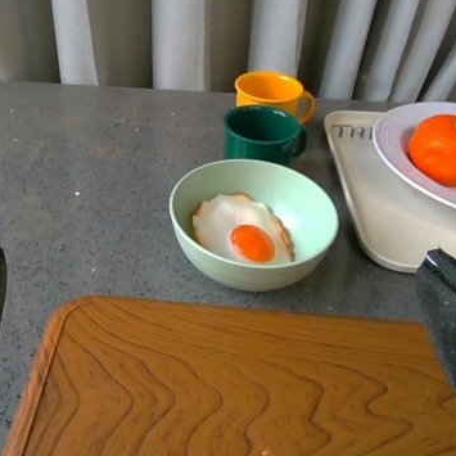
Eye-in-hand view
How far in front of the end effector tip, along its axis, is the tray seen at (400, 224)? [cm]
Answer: 29.9 centimetres.
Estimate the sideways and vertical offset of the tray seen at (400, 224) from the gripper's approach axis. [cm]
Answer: Right: 21.2 centimetres, down: 22.2 centimetres.
